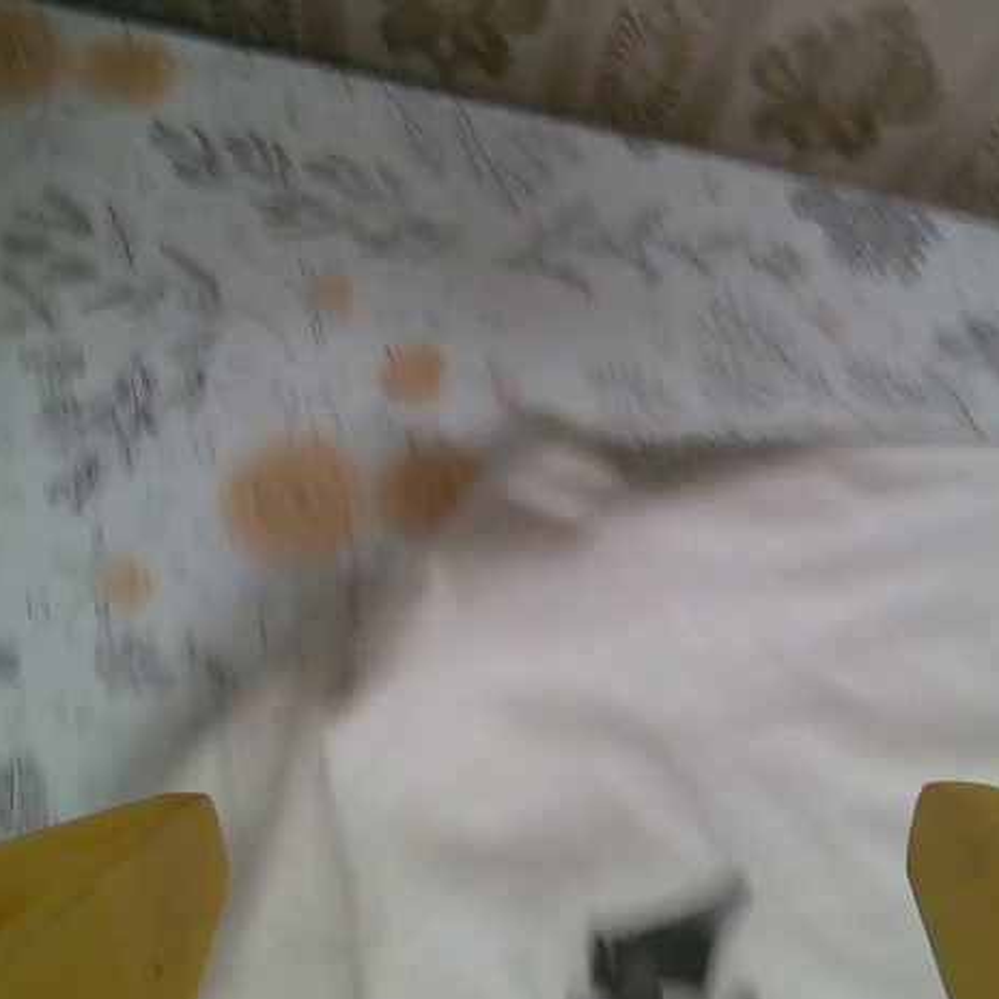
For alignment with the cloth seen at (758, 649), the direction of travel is right.
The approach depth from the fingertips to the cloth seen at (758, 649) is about 5.9 inches.
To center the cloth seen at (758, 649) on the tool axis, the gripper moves 2.5 inches right and 3.1 inches down.
